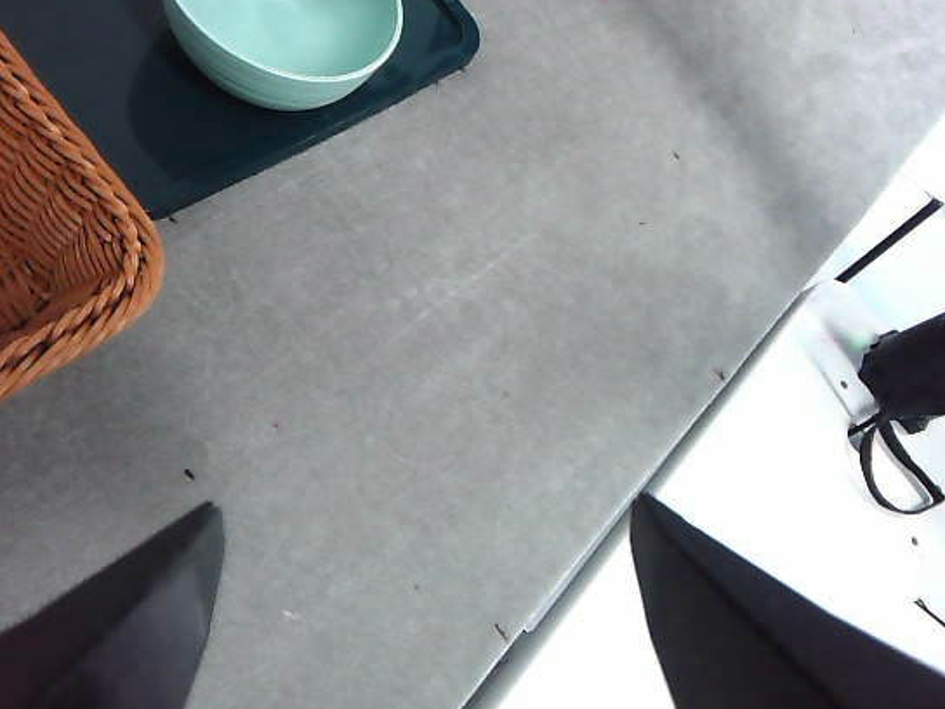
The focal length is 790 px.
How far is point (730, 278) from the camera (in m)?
0.53
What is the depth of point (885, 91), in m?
0.71
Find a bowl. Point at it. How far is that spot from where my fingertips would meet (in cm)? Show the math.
Where the fingertips would meet: at (436, 520), depth ≈ 12.3 cm
Bowl: at (280, 9), depth ≈ 44.1 cm
Forward = object depth − fingertip depth = 44.1 − 12.3 = 31.8 cm
Right of the fingertips ≈ -8.4 cm
Down from the fingertips ≈ -20.9 cm
Straight-line distance = √(forward² + right² + down²) = √(31.8² + (-8.4)² + (-20.9)²) = 39.0 cm
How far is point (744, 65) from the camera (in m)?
0.63
